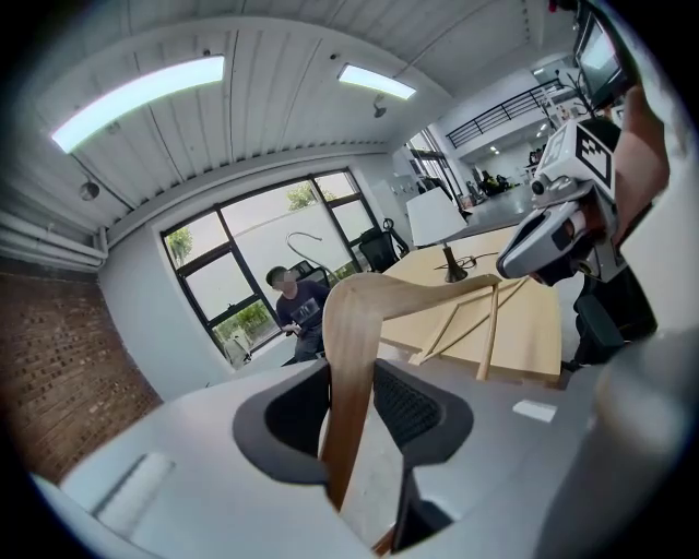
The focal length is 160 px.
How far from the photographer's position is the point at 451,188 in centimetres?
425.1

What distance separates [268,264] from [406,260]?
1985 mm

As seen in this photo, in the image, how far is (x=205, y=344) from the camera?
5.318 ft

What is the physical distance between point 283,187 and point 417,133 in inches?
117.77

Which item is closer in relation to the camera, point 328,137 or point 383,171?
point 328,137

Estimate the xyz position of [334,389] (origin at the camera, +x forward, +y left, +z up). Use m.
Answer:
(0.091, 0.009, -0.071)

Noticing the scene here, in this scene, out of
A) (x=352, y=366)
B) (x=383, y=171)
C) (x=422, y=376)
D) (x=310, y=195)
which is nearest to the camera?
(x=422, y=376)

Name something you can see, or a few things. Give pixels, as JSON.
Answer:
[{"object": "clothes hanger", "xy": [353, 318]}]

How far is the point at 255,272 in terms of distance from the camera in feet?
7.27

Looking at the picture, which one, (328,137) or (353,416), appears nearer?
(353,416)

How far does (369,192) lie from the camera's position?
3.12 m

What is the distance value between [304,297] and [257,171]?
2.10 m

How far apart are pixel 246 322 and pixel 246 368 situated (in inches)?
25.30

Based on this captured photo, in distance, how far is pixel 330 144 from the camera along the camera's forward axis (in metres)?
2.57

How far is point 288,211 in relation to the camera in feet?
8.42

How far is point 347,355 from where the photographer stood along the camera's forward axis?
9.9cm

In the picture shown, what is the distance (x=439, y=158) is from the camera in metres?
4.21

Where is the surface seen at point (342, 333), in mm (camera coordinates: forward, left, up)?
(103, 4, -37)
